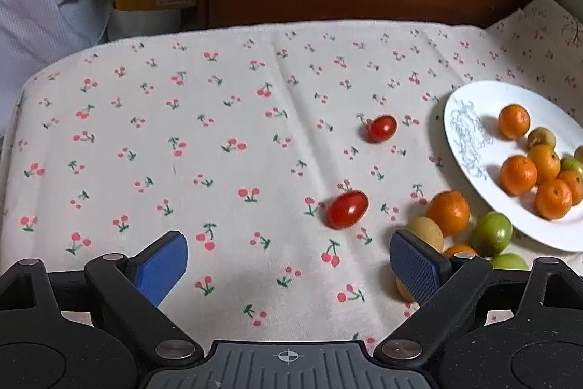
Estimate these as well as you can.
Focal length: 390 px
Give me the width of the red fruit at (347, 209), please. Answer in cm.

For the red fruit at (347, 209), the width is 2 cm.

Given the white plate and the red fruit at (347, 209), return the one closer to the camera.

In the depth comparison of the white plate and the red fruit at (347, 209), the closer one is the red fruit.

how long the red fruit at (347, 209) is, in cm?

The estimated length of the red fruit at (347, 209) is 3 cm.

